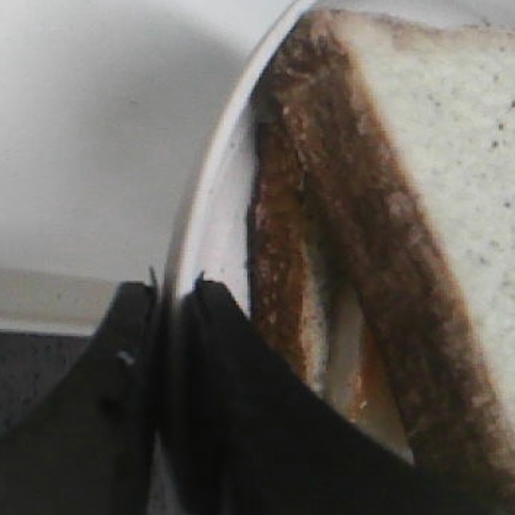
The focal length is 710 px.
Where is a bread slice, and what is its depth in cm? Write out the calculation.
Location: (467, 153)
Endpoints: (448, 31), (448, 474)
Span in the image = 474 - 31 = 443 px
True span ~ 9.1 cm
Distance = focal length * true span / span in the image = 710 * 9.1 / 443 = 14.6 cm
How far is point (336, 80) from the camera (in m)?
0.14
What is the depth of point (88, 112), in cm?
26.3
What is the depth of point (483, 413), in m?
0.12
